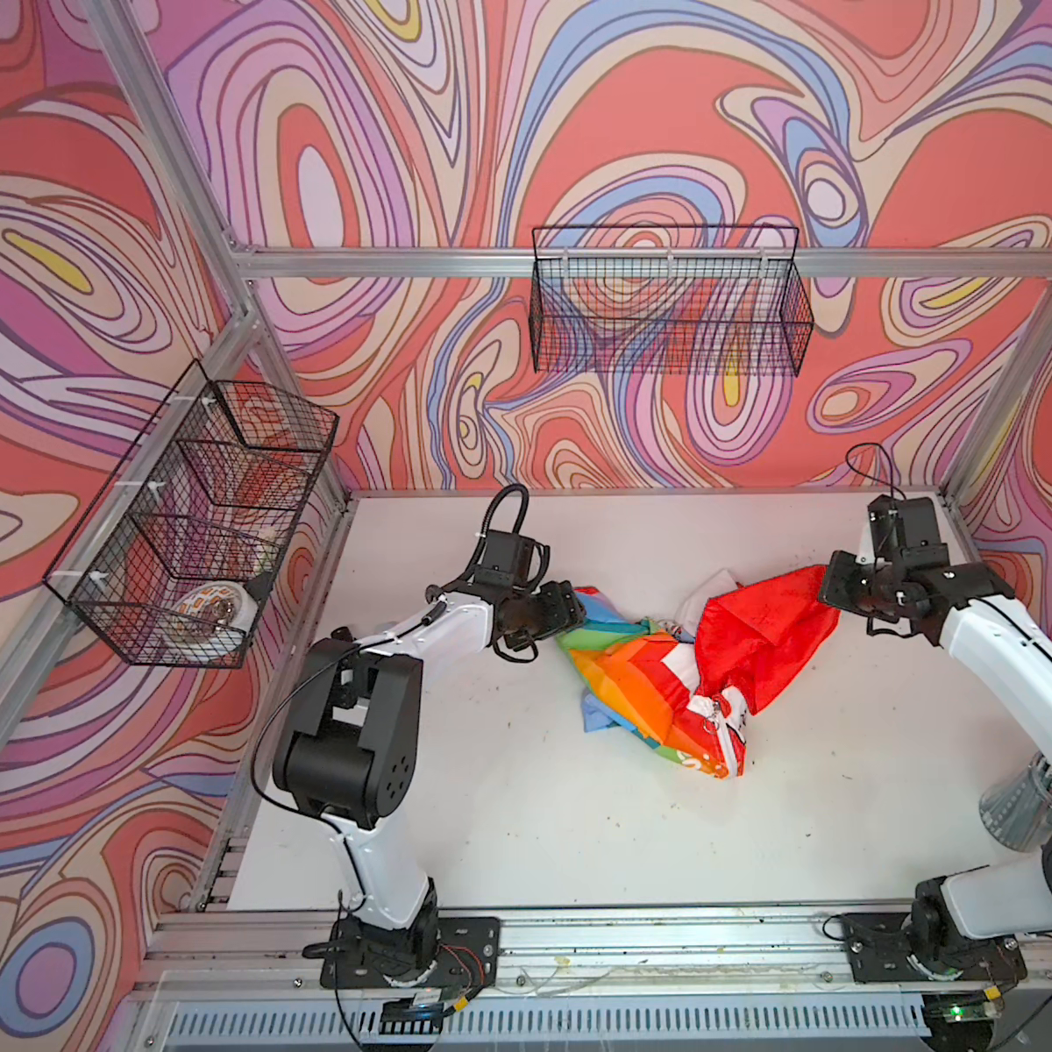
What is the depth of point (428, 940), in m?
0.67
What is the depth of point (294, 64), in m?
0.75
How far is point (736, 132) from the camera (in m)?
0.82
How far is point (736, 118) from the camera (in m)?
0.81
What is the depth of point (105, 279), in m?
0.70
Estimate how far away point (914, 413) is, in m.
1.14
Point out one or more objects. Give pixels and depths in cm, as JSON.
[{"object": "round tin in basket", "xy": [216, 614], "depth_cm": 71.7}]
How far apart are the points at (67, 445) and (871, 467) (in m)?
1.20
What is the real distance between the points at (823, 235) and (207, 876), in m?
1.21
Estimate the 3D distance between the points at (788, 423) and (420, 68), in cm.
75.1
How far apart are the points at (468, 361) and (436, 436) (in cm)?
17.4
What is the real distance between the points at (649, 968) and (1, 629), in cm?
74.6
